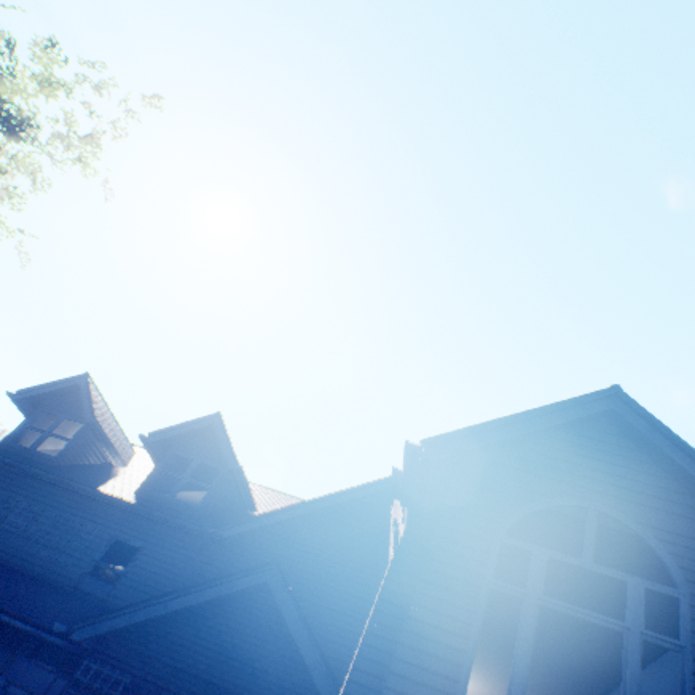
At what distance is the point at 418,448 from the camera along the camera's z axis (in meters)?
6.97

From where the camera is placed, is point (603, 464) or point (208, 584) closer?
point (603, 464)

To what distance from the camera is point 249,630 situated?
921 cm

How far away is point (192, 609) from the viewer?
9588 mm

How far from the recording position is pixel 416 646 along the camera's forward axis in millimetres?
5594

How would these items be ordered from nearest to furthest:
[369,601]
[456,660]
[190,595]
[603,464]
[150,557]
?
1. [456,660]
2. [603,464]
3. [190,595]
4. [369,601]
5. [150,557]

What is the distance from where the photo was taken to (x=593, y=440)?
25.3 feet

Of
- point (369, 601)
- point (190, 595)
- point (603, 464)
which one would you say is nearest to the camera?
point (603, 464)

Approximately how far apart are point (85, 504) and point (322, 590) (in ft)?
23.6

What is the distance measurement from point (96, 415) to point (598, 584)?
14814 millimetres

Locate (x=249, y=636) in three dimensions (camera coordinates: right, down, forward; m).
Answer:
(-1.83, 5.49, 9.13)

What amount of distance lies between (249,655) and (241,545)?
442 centimetres

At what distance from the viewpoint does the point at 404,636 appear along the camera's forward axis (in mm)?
5687

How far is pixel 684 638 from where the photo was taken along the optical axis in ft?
17.8

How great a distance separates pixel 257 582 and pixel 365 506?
499cm

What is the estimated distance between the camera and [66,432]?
18569 millimetres

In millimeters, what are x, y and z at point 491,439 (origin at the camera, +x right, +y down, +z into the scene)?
(2130, 1394, 7209)

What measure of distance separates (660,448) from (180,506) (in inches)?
484

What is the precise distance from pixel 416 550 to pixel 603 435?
3525mm

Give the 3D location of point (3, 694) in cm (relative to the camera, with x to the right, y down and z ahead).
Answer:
(-750, 768, 1094)

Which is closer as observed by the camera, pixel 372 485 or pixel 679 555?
pixel 679 555

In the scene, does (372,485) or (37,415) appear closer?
(372,485)

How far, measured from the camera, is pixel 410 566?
7477mm
